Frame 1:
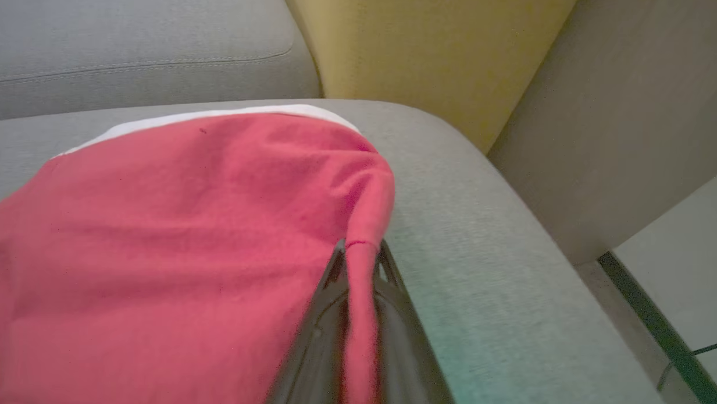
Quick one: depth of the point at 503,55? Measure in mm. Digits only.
384
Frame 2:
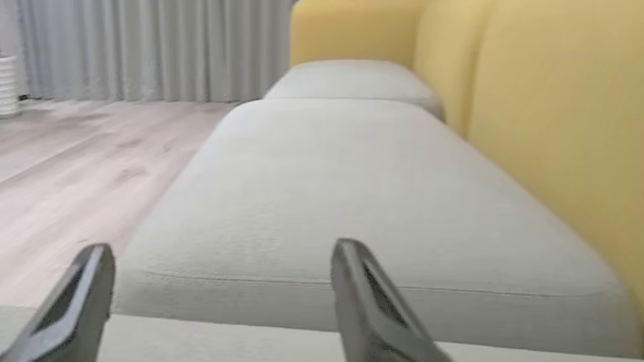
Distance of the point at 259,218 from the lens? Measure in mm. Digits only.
634
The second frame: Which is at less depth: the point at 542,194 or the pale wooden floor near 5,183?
point at 542,194
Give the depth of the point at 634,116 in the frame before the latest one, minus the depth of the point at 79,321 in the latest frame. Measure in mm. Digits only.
251
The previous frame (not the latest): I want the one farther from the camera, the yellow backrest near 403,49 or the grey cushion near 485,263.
yellow backrest
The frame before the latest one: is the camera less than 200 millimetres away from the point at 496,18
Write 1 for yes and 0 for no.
0
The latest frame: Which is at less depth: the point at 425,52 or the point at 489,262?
point at 489,262
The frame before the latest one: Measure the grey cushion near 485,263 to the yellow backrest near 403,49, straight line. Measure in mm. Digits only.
282
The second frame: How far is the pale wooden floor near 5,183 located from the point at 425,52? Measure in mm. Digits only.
1749
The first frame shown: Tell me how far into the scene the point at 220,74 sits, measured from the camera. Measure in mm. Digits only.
379
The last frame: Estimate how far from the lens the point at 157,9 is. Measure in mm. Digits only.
3554
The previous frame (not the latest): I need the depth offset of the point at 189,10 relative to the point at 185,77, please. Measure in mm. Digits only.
63
